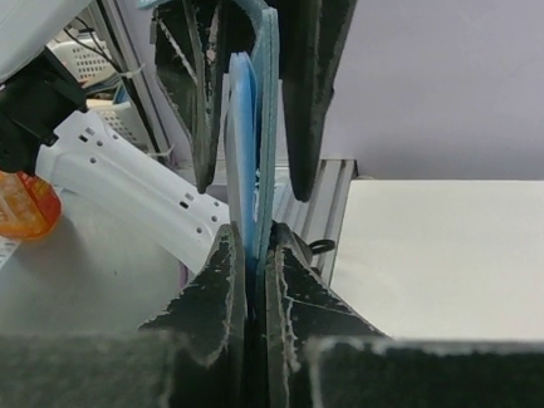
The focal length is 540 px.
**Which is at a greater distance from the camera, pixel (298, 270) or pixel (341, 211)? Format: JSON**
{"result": "pixel (341, 211)"}

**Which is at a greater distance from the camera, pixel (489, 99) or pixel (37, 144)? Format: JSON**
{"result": "pixel (489, 99)"}

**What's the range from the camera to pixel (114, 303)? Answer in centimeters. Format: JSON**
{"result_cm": 67.3}

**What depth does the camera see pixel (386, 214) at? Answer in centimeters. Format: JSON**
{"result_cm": 69.8}

